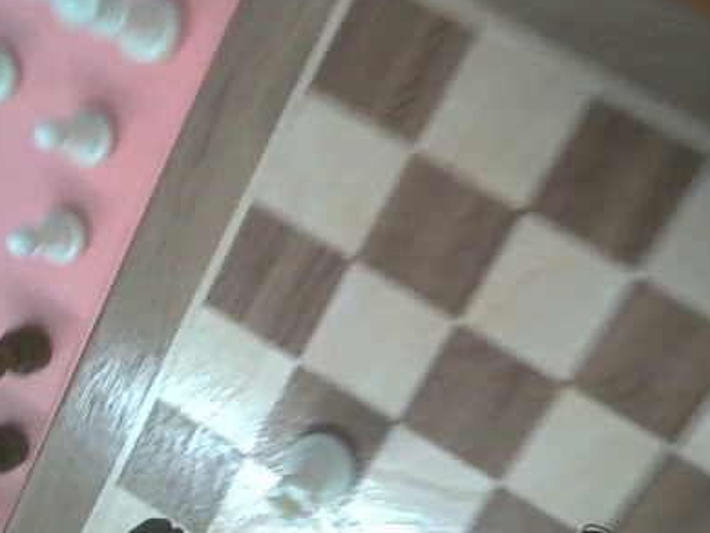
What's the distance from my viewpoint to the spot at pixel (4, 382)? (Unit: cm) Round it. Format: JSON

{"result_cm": 23}

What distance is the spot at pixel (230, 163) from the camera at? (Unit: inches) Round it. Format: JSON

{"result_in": 7}

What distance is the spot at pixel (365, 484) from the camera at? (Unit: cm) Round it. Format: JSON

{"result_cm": 18}

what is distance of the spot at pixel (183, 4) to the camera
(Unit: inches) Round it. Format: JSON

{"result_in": 8}

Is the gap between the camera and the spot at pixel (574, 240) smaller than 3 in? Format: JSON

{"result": false}

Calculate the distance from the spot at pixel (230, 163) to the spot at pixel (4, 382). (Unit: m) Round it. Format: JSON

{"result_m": 0.11}

